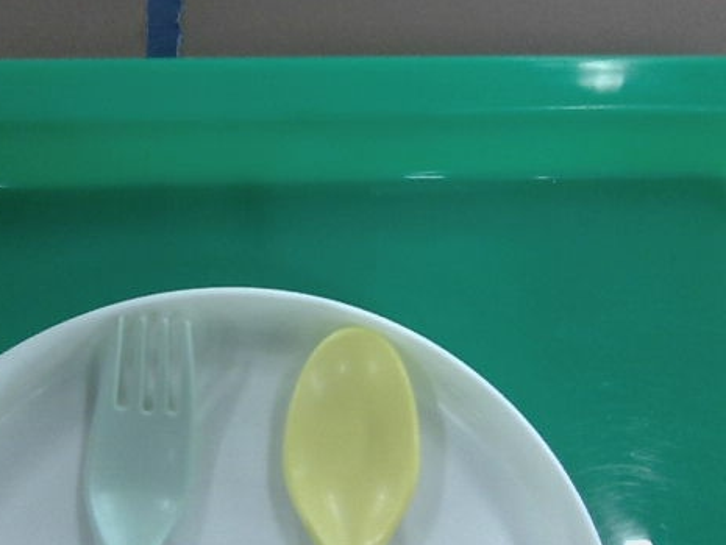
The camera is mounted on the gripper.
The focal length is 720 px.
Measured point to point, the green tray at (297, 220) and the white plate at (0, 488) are 9.7 cm apart.
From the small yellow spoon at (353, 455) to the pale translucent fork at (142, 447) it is 5.1 cm.
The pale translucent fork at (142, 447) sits 17.4 cm from the camera.
